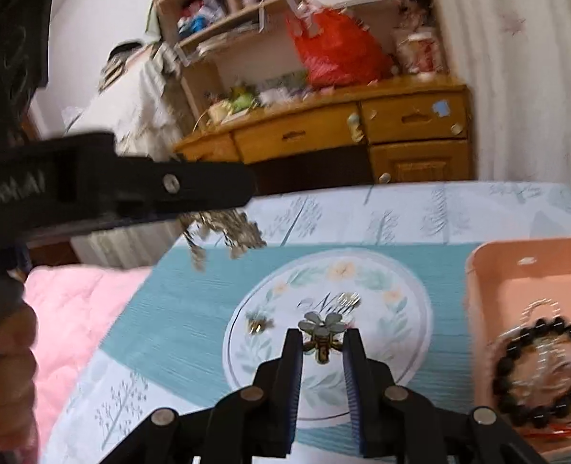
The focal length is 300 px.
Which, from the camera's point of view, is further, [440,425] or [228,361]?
[228,361]

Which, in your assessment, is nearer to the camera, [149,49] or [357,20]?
[357,20]

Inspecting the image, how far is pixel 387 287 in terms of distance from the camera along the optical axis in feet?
0.877

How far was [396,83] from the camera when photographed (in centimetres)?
85.2

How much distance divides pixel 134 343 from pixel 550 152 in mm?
752

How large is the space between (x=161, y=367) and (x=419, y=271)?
0.972 ft

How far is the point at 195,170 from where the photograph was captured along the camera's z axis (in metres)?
0.093

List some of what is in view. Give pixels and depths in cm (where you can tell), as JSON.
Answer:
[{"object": "black bead bracelet", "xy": [543, 371]}, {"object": "gold earring", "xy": [257, 325], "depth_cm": 28.8}, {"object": "small flower pin", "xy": [323, 331], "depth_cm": 12.2}, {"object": "pink box", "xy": [554, 327], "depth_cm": 13.7}]

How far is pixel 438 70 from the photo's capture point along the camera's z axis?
33.53 inches

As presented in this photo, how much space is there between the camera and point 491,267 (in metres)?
0.209

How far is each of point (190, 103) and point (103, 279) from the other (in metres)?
0.951

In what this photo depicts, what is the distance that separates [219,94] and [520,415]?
1.658m

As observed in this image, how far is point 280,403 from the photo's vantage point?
2.85 inches

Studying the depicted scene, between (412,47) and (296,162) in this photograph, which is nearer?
(412,47)

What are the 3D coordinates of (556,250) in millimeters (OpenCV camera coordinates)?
(238, 10, 176)

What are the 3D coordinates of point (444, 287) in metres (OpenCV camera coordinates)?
(0.148, 0.050, 0.240)

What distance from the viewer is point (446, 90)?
70.5 cm

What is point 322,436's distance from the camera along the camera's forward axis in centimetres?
17.2
